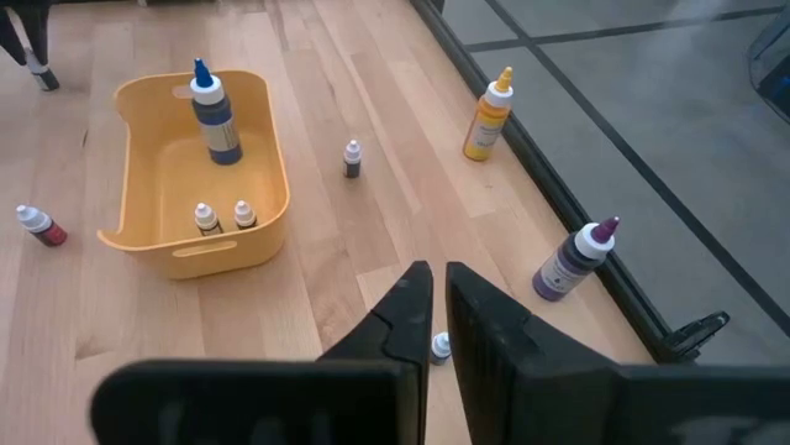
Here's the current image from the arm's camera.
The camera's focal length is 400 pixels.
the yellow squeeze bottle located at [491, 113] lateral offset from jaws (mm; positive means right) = 96
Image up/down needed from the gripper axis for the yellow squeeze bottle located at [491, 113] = up
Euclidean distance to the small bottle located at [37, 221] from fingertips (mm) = 394
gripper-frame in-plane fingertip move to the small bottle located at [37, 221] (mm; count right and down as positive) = [-317, 65]
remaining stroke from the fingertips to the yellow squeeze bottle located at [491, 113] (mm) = 354
